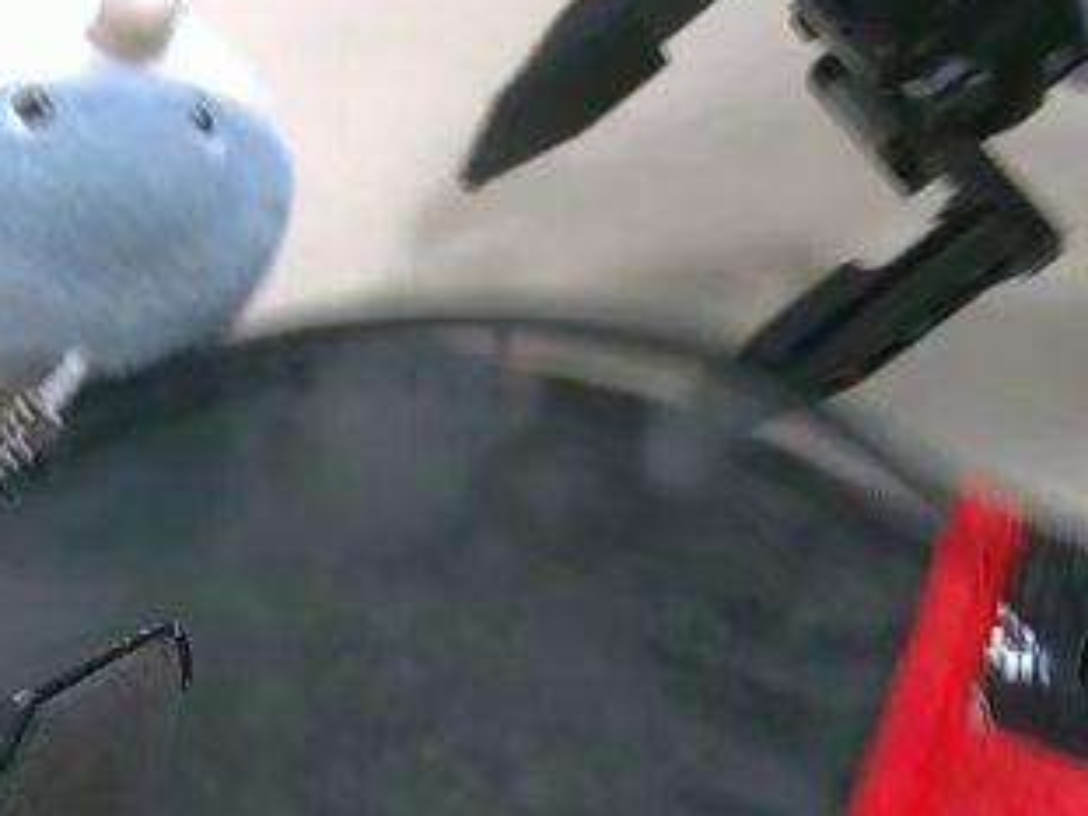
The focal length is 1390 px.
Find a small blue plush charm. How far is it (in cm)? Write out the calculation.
Position in the image: (96, 211)
Endpoints: (2, 89), (176, 352)
Span in the image = sqrt((176 - 2)^2 + (352 - 89)^2) = 315 px
True span: about 5.5 cm
Depth = focal length * true span / span in the image = 1390 * 5.5 / 315 = 24.3 cm
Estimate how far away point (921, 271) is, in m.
0.258
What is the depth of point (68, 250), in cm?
24.2
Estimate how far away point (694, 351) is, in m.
0.274
